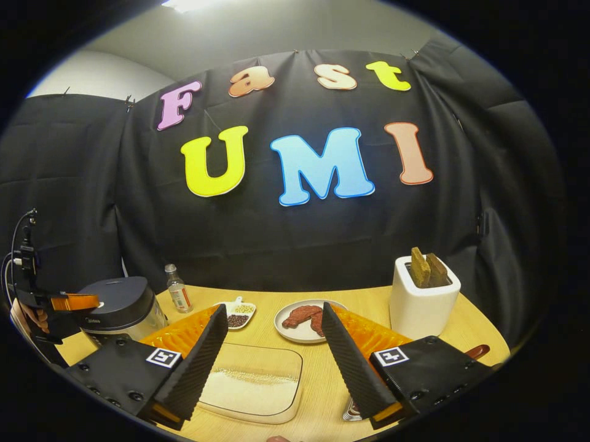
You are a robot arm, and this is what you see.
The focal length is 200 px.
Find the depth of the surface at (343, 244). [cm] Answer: Around 70.6 centimetres
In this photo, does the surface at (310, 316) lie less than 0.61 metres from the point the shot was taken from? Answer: Yes
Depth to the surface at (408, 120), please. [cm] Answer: Around 64.9 centimetres
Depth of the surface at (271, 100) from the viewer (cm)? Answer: Around 68.8 centimetres
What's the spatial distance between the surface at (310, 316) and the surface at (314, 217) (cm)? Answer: Around 38.5 centimetres
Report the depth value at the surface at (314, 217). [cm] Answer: Around 70.7 centimetres
